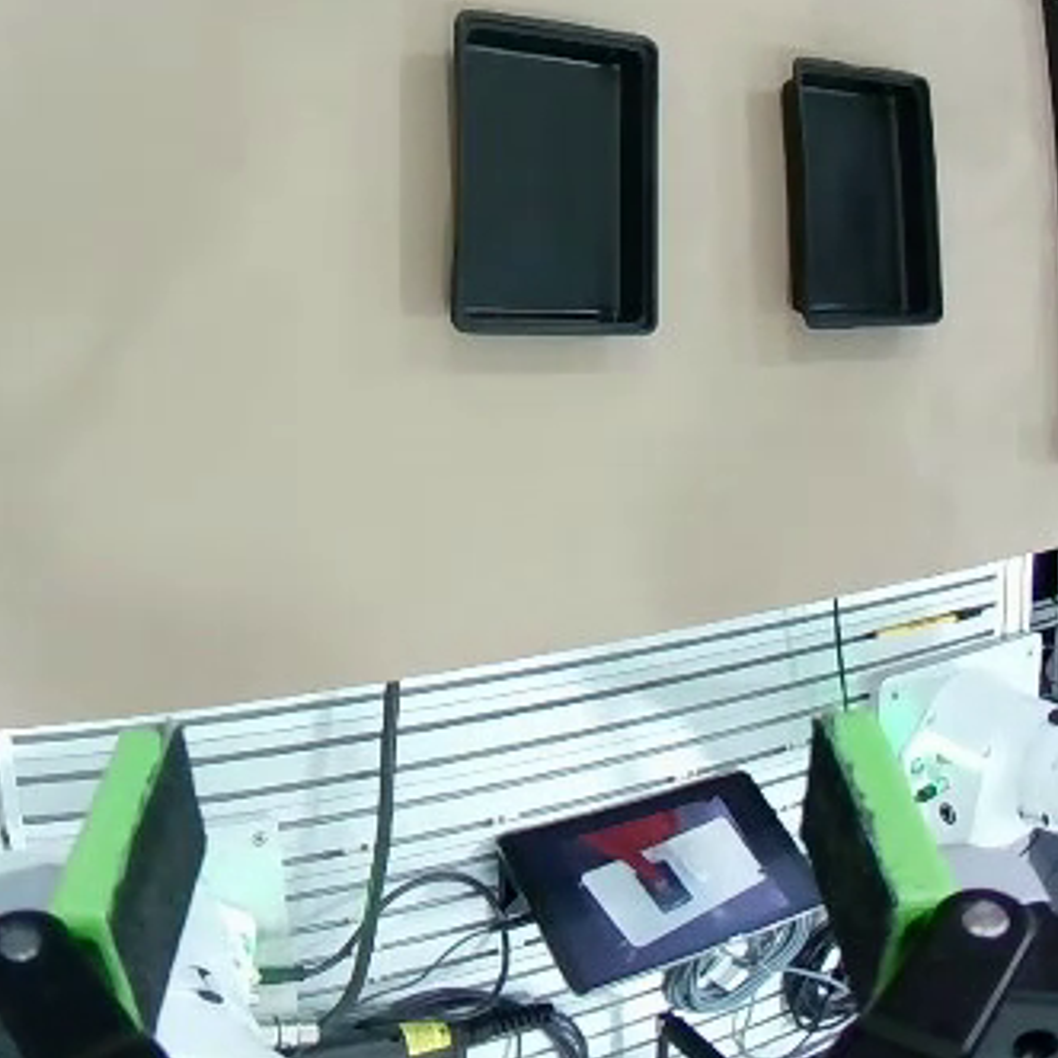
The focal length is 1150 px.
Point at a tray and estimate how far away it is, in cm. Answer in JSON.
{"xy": [861, 132], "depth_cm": 82.5}
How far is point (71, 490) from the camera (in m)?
0.588
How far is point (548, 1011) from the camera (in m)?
0.881
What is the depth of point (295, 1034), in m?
0.758
